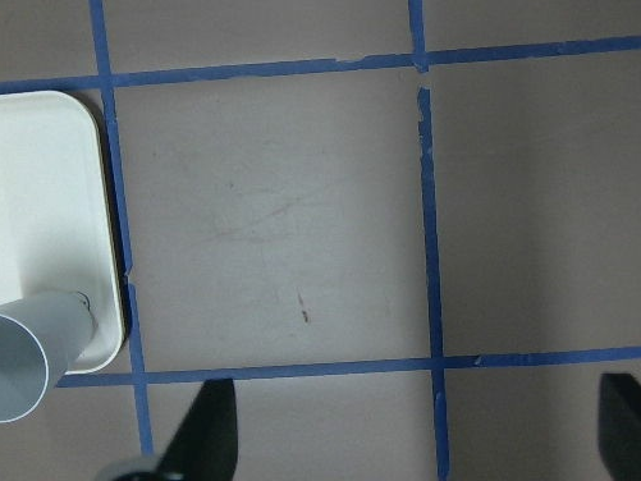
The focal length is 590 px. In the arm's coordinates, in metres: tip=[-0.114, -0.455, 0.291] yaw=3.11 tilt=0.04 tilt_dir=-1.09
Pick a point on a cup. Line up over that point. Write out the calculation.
Cup: pixel (15, 347)
Where the gripper would land: (395, 220)
Gap right in the image ≈ -0.288 m
Gap up in the image ≈ -0.087 m
Image right, in the arm's axes = (cos(yaw), sin(yaw)) = (cos(3.11), sin(3.11)) = (-1.000, 0.032)
Image up, in the arm's axes = (-sin(yaw), cos(yaw)) = (-0.032, -1.000)
Move = gap right · image right + gap up · image up = -0.288 · (-1.000, 0.032) + (-0.087) · (-0.032, -1.000) = (0.291, 0.078) m
New position = tip + move = (-0.114, -0.455) + (0.291, 0.078) = (0.177, -0.377) m
Distance to move = √(0.291² + 0.078²) = 0.301 m
Already lined up (within 0.02 m)? 0.301 ≥ 0.02, so no
